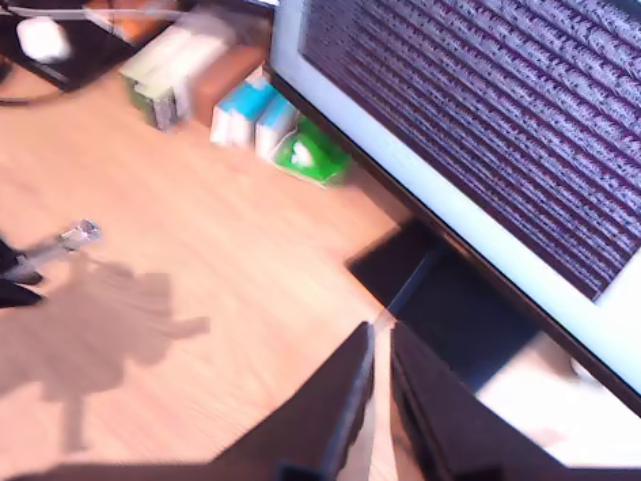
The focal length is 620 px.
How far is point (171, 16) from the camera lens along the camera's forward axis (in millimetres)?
813

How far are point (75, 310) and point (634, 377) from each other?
48.7 cm

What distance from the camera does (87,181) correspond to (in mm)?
692

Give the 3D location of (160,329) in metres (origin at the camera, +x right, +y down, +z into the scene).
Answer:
(-0.148, 0.083, 0.598)

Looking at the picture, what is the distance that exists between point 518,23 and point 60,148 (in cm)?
53.1

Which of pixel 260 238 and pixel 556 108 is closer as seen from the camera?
pixel 556 108

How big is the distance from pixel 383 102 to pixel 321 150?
0.208 meters

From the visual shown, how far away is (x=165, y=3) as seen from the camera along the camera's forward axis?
0.814 meters

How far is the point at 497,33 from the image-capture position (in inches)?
15.99

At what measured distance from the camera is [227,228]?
0.671m

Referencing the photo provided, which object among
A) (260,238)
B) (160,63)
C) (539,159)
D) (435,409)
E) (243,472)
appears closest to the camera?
(243,472)

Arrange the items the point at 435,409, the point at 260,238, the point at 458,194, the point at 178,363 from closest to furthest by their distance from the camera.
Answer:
the point at 435,409 → the point at 458,194 → the point at 178,363 → the point at 260,238

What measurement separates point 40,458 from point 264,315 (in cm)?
21.4

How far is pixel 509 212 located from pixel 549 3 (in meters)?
0.163

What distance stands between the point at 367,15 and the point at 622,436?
41.3cm

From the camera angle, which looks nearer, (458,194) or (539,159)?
(539,159)

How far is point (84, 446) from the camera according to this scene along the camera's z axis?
53.4 centimetres

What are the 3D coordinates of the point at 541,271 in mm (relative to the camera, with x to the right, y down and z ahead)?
(173, 24, 474)

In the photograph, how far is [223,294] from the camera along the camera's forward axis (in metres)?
0.624

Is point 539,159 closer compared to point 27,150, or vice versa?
point 539,159

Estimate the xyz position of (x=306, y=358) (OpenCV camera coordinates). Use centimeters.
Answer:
(-1.3, 11.0, 59.0)

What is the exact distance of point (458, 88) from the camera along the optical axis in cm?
45.5

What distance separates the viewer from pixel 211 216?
67.9cm
